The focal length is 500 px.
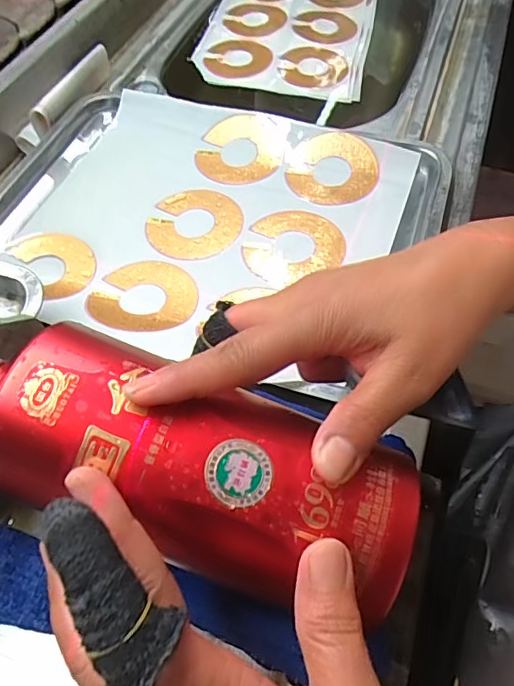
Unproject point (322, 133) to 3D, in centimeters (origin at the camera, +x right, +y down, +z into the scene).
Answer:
(6.2, -19.9, 47.9)

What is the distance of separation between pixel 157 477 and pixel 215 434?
2.8 cm

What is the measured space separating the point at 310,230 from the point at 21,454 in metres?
0.300

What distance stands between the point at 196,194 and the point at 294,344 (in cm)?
29.9

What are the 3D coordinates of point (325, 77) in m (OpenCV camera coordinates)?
(0.082, -0.317, 0.602)

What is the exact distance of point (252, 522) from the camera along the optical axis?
19.2cm

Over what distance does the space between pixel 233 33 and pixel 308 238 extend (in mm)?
414

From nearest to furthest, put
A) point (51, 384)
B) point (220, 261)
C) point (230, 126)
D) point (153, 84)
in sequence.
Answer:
point (51, 384) < point (220, 261) < point (230, 126) < point (153, 84)

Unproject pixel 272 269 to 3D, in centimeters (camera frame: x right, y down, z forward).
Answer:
(1.2, -6.0, 40.8)

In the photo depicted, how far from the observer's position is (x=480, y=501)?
1.068 feet

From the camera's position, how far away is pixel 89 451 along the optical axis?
0.193 meters

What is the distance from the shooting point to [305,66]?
62.4 centimetres

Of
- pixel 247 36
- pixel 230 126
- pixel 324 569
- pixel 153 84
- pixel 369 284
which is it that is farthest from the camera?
pixel 247 36

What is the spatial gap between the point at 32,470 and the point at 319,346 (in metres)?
0.128

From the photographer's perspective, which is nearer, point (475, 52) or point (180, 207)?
point (180, 207)

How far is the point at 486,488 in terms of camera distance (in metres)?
0.325

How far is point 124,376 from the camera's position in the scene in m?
0.207

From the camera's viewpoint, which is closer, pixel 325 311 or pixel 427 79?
pixel 325 311

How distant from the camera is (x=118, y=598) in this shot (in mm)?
143

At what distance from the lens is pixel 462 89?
1.764 ft

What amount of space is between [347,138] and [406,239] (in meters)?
0.123

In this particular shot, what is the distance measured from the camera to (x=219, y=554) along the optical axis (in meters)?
0.202

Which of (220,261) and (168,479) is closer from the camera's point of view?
(168,479)
